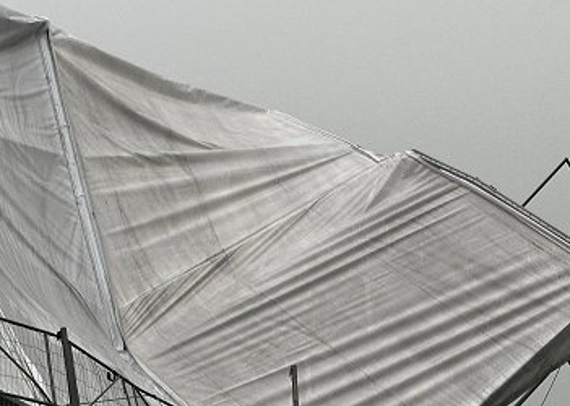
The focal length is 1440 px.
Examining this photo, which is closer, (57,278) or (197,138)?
(57,278)

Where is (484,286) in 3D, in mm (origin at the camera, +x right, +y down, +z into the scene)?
(2607, 1094, 18935)

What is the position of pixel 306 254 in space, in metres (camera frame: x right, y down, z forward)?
(0.28, 0.67, 18.98)

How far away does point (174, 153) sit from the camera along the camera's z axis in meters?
19.9

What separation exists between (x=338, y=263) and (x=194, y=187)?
233cm

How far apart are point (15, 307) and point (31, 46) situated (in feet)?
21.6

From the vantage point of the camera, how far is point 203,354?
57.2 feet

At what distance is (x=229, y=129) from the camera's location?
2132cm

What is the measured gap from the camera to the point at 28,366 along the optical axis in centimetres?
1204

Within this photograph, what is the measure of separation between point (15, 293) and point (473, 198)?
7879mm

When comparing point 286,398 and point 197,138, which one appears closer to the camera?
point 286,398

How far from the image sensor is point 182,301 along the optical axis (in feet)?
59.4

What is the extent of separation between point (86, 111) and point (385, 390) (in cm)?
549

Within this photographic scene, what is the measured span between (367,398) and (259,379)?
132 centimetres

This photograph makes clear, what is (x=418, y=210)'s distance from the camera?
1953cm

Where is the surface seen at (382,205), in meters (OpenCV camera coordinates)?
(1.32, 0.03, 19.59)

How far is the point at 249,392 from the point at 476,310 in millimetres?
3463

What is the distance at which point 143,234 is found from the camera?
18.4 meters

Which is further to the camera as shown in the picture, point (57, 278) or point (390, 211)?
point (390, 211)

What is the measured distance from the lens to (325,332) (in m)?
17.9

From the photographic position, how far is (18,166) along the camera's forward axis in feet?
56.0
